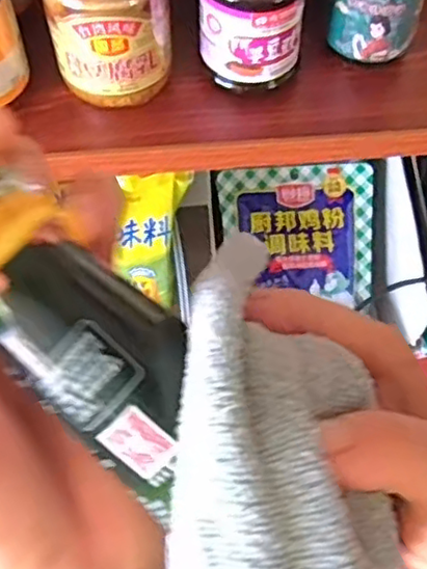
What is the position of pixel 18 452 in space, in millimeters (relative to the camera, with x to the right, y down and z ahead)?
(-46, 40, 165)

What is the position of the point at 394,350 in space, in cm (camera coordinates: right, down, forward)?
(5.2, 1.9, 18.9)

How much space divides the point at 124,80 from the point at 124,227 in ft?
0.638

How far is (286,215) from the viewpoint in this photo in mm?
592

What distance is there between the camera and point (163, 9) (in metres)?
0.379

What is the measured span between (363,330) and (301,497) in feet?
0.214

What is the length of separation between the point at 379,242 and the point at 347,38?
9.70 inches

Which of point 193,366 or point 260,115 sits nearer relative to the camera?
point 193,366

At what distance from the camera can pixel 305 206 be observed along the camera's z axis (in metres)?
0.593

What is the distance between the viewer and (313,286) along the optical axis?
59.3cm

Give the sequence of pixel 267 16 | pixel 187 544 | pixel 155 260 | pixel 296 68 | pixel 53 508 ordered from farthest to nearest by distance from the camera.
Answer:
pixel 155 260
pixel 296 68
pixel 267 16
pixel 53 508
pixel 187 544

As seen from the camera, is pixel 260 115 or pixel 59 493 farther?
pixel 260 115

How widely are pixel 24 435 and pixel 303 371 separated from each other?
0.230 feet

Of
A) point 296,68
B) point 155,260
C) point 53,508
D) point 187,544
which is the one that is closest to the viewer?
point 187,544

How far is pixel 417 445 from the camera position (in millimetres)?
151

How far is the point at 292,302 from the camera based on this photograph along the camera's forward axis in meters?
0.178

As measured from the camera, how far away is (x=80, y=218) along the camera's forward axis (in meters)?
0.168

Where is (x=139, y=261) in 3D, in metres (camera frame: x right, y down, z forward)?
(-0.061, -0.020, 0.573)

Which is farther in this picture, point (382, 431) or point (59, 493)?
point (59, 493)

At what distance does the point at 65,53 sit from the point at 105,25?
0.035 m

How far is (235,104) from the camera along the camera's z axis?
0.423 meters

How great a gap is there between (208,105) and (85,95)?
7.5 cm

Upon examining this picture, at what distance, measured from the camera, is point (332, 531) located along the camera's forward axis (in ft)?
0.431
